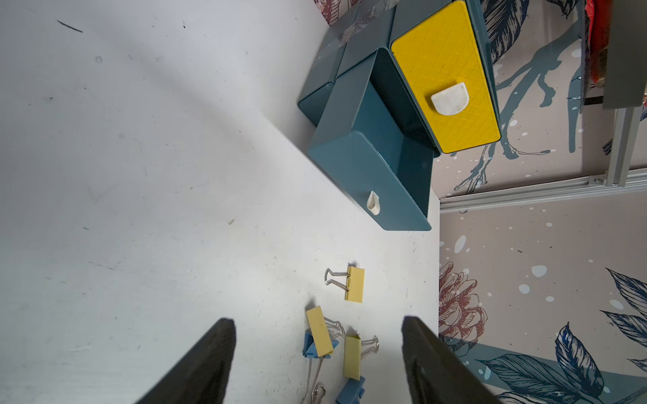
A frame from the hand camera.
What left/right and up/down correction puts the blue clip at <308, 344> dead ahead of the jaws, in inches? Round it. Number only. Count right and down as positive.
Answer: -1, +8
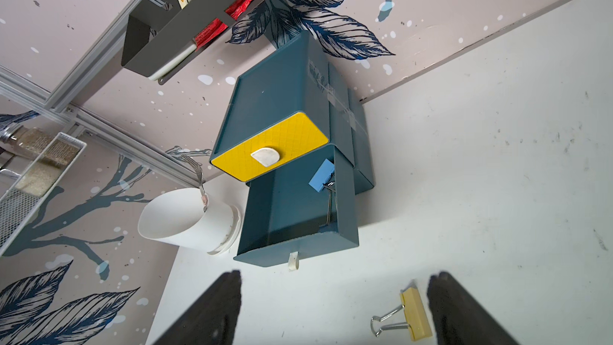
What left/right and up/down correction puts the yellow clip at <418, 324> dead ahead of the jaws, in inches? Round it. Number only. Use signs: + is right and down.
Answer: +4, +10
